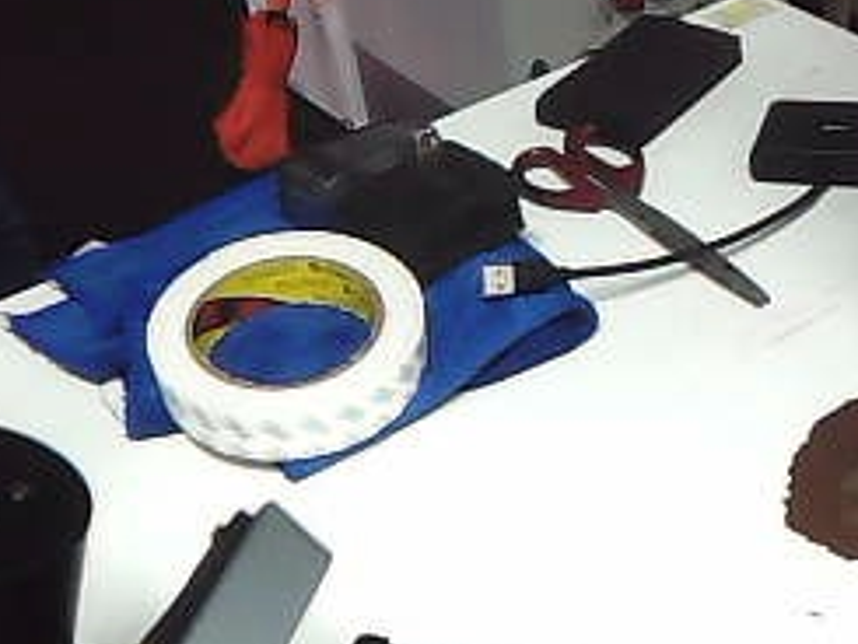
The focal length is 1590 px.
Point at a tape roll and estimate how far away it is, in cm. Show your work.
Location: (341, 407)
Edge pixels: (148, 346), (425, 346)
Apparent size = 425 − 148 = 277 px
Physical size ≈ 11.6 cm
Depth = focal length × physical size / apparent size = 1590 × 11.6 / 277 = 66.6 cm
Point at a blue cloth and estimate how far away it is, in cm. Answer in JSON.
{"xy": [481, 337], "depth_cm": 69.2}
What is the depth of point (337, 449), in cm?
66.5
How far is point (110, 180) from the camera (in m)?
2.551
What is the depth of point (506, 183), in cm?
74.0
